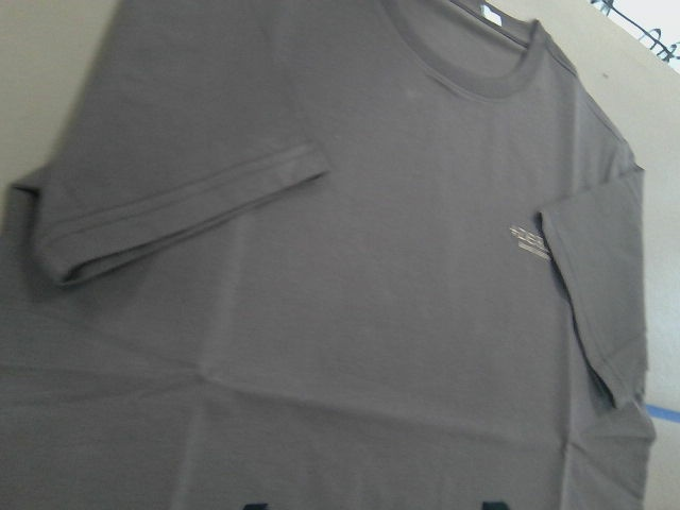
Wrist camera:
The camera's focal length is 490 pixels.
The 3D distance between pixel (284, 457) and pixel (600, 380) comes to 284 mm.
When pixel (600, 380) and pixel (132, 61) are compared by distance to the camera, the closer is pixel (132, 61).
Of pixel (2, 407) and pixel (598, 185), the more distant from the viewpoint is pixel (598, 185).
